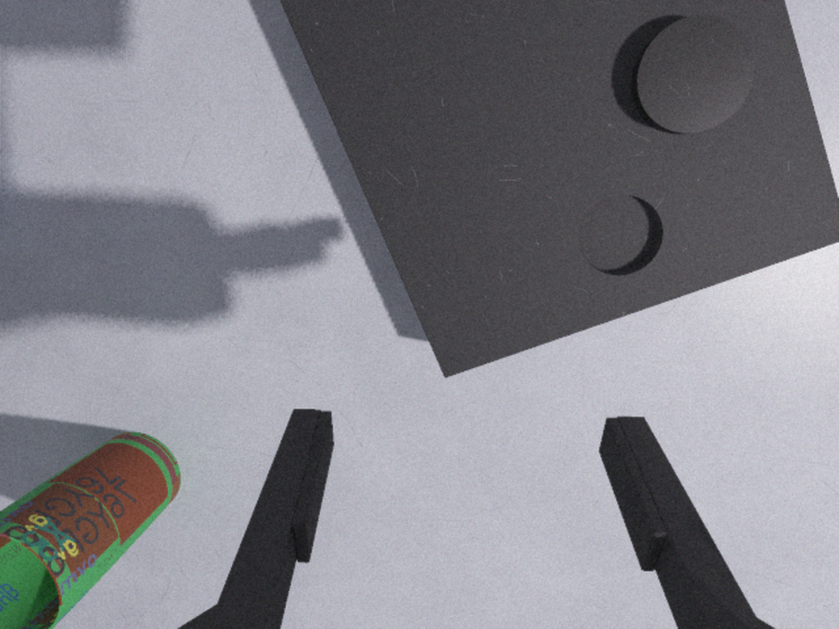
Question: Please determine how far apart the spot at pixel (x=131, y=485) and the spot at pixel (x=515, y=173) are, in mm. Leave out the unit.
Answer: 252

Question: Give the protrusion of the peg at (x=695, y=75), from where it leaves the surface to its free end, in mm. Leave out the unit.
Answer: 12

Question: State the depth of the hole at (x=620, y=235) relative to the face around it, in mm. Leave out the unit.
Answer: 7

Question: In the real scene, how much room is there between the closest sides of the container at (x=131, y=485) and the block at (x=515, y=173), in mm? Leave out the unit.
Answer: 181

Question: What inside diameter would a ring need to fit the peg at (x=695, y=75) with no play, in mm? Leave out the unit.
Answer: 38

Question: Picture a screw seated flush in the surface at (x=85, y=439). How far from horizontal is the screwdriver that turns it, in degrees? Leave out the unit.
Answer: 90

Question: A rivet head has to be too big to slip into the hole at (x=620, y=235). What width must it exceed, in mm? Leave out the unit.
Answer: 32

